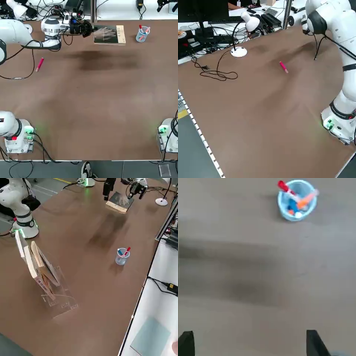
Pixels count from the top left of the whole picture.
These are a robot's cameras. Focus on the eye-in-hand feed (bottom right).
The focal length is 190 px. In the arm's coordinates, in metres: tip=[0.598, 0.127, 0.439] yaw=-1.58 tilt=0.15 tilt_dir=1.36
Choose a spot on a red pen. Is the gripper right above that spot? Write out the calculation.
Red pen: at (286, 187)
Spot straight below the gripper: (281, 270)
Error right in the image ≈ 0.018 m
Error up in the image ≈ 0.208 m
Image right, in the arm's axes = (cos(yaw), sin(yaw)) = (cos(-1.58), sin(-1.58)) = (-0.009, -1.000)
Image up, in the arm's axes = (-sin(yaw), cos(yaw)) = (1.000, -0.009)
Move = error right × image right + error up × image up = 0.018 × (-0.009, -1.000) + 0.208 × (1.000, -0.009) = (0.208, -0.020) m
New position = tip + move = (0.598, 0.127) + (0.208, -0.020) = (0.806, 0.107) m
Distance to move = √(0.208² + (-0.020)²) = 0.209 m
Lined up (within 0.02 m)? 0.209 ≥ 0.02, so no
